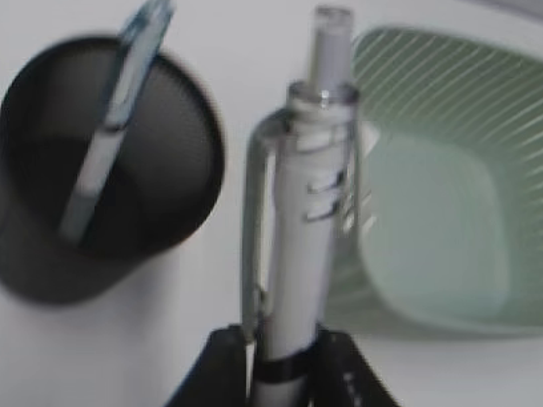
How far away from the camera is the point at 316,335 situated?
110mm

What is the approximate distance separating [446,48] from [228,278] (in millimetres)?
178

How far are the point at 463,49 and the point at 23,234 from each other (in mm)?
263

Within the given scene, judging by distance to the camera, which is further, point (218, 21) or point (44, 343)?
point (218, 21)

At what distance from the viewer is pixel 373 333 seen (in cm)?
36.2

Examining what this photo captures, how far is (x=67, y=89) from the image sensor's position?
242mm

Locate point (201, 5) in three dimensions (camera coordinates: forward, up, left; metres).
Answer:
(0.384, 0.116, 0.041)

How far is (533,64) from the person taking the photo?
389 mm

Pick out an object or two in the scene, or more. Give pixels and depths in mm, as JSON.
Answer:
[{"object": "silver pen", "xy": [296, 241], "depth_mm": 101}]

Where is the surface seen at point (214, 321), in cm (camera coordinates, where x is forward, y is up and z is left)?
(33.4, -6.0, 2.9)

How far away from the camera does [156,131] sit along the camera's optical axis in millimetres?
261

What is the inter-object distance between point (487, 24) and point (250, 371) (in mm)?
473

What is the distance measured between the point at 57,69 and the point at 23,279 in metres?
0.093

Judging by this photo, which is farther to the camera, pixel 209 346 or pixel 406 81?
pixel 406 81

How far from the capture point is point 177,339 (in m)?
0.322

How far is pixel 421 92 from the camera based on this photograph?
0.408m

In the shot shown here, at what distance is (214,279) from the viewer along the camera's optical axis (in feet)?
1.115

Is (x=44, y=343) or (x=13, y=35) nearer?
(x=44, y=343)
